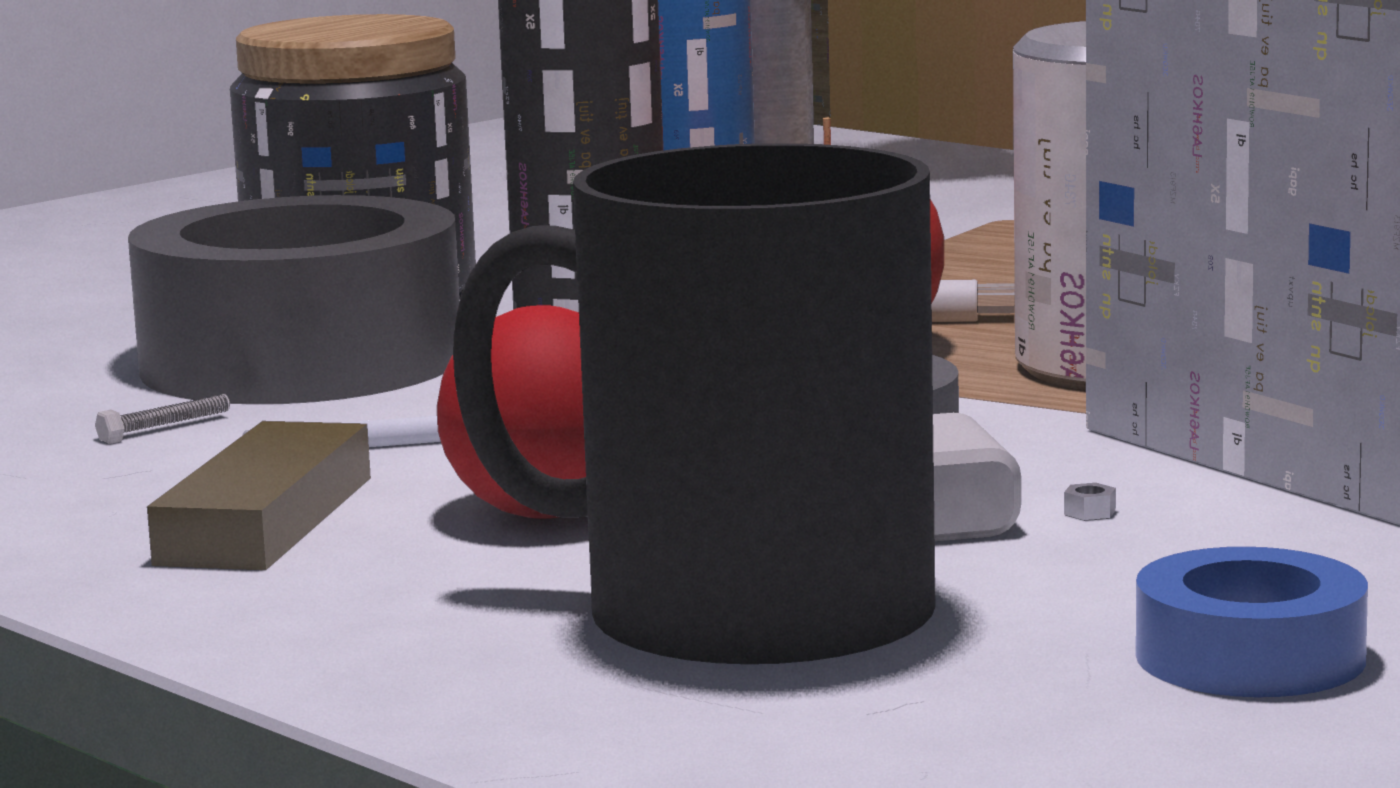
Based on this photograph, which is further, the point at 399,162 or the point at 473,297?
the point at 399,162

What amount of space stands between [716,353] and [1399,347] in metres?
0.205

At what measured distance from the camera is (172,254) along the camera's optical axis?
0.962 m

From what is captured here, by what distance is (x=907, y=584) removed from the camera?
28.31 inches

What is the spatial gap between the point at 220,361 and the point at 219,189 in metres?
0.393

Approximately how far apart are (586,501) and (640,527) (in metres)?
0.042

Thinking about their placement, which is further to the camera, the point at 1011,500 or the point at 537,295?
the point at 537,295

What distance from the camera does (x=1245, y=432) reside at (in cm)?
83.8

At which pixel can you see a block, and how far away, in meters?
[259, 495], 0.799 meters

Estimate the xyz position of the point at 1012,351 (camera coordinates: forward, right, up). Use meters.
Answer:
(0.995, 0.105, 0.014)

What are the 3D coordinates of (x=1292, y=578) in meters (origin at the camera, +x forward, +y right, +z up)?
(0.706, 0.142, -0.044)

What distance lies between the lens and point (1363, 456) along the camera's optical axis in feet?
2.625

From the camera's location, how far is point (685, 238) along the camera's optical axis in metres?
0.683

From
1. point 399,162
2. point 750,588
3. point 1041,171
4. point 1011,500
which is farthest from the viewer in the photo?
point 399,162

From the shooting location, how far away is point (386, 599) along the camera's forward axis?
2.501 ft

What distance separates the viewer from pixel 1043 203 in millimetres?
934

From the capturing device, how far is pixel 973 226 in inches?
47.36

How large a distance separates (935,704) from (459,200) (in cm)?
46.3
